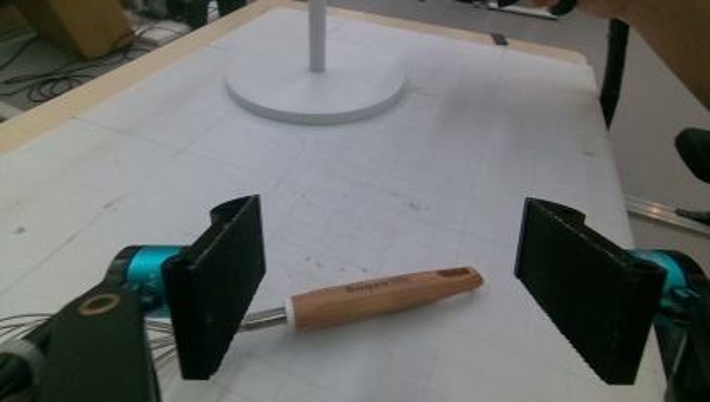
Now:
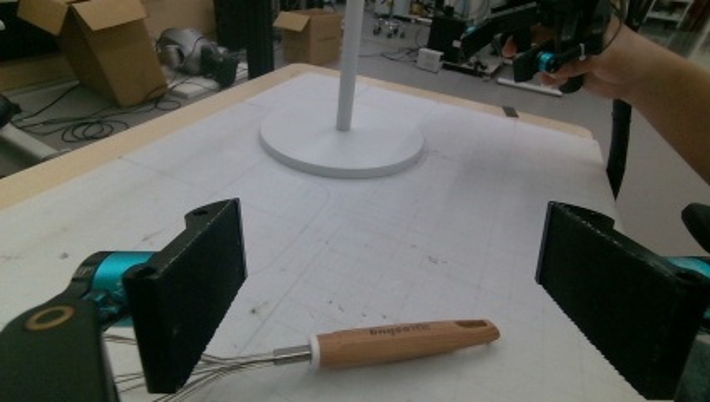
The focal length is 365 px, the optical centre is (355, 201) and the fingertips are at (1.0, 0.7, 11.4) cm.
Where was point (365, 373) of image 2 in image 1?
[344, 330]
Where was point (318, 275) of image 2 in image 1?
[294, 231]
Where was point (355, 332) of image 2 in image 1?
[332, 291]
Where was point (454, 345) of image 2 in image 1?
[436, 296]
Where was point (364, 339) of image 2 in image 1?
[341, 297]
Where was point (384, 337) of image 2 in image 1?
[362, 294]
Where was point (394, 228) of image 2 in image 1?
[374, 175]
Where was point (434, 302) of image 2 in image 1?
[416, 251]
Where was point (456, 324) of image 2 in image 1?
[437, 274]
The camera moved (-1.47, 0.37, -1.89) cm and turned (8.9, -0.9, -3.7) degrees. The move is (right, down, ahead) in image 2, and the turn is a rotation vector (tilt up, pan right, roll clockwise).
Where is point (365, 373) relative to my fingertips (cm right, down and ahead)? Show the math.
Match in image 1: (344, 330)
Lens distortion: small
With the camera's turn undone = (344, 330) rotated by (-8.9, 0.9, 3.7) degrees = (338, 397)
Parallax in x = 338 - 365 = -27 px
Pixels from centre = 338 - 355 = -17 px
Depth = (focal length × move right - pixels from centre × move ahead) / parallax = (365 × (-1.47) - (-17) × (-1.89)) / (-27) = (-536.55 - 32.13) / (-27) = -568.68 / (-27) = 21.1 cm
Right of the camera = (x - centre x) × depth / focal length = (365 - 355) × 21.1 / 365 = 0.6 cm
Down from the camera = (y - centre y) × depth / focal length = (373 - 201) × 21.1 / 365 = 9.9 cm
From the fingertips = (right, down, depth) - fingertips = (0.6, 9.9, 21.1) - (1.0, 0.7, 11.4) = (-0.4, 9.2, 9.7) cm
Between the fingers? no
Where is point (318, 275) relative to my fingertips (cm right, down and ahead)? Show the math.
Match in image 1: (294, 231)
Lens distortion: small
With the camera's turn undone = (294, 231) rotated by (-8.9, 0.9, 3.7) degrees = (295, 285)
Parallax in x = 295 - 318 = -23 px
Pixels from centre = 295 - 355 = -60 px
Depth = (focal length × move right - pixels from centre × move ahead) / parallax = (365 × (-1.47) - (-60) × (-1.89)) / (-23) = (-536.55 - 113.4) / (-23) = -649.95 / (-23) = 28.3 cm
Right of the camera = (x - centre x) × depth / focal length = (318 - 355) × 28.3 / 365 = -2.9 cm
Down from the camera = (y - centre y) × depth / focal length = (275 - 201) × 28.3 / 365 = 5.7 cm
From the fingertips = (right, down, depth) - fingertips = (-2.9, 5.7, 28.3) - (1.0, 0.7, 11.4) = (-3.9, 5.0, 16.9) cm
Between the fingers? no
